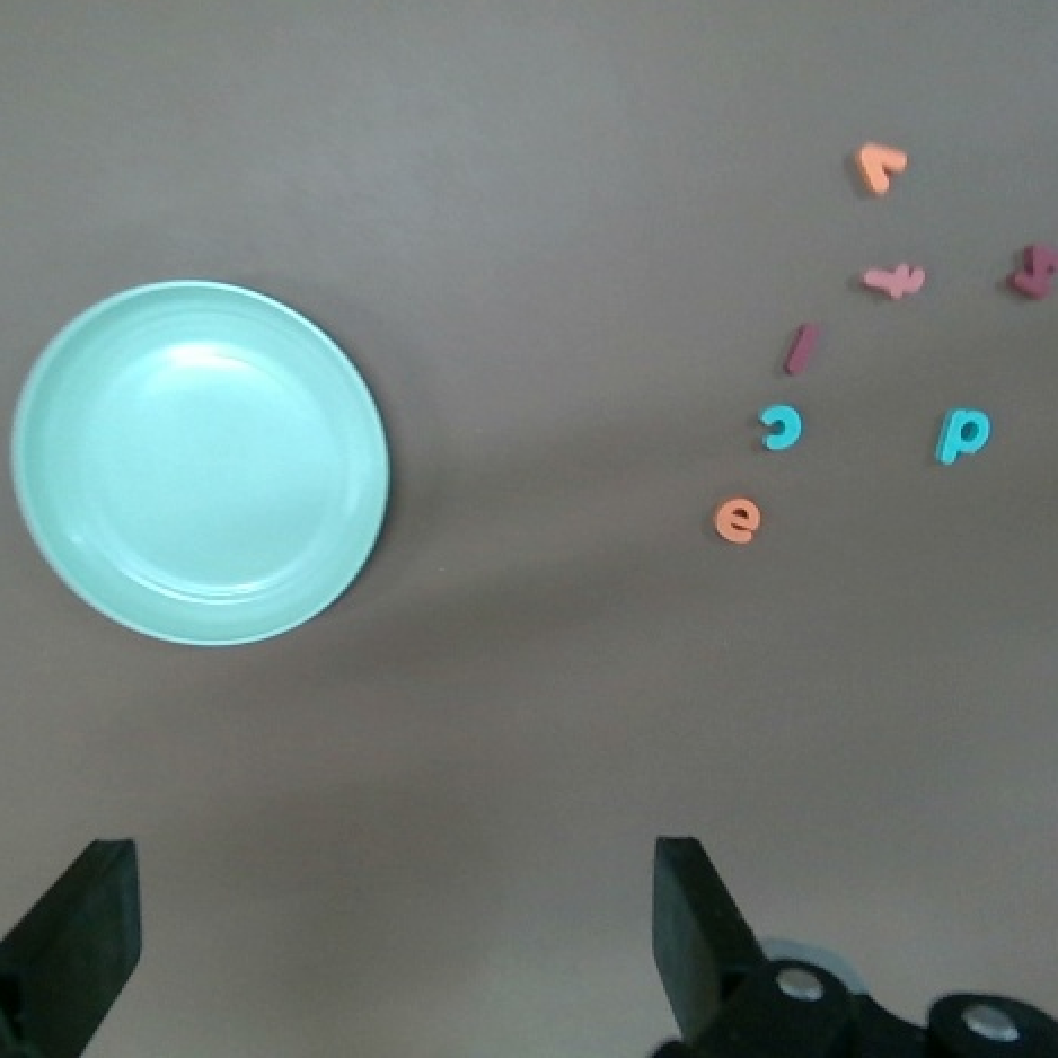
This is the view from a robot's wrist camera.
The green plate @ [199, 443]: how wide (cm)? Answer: Approximately 20 centimetres.
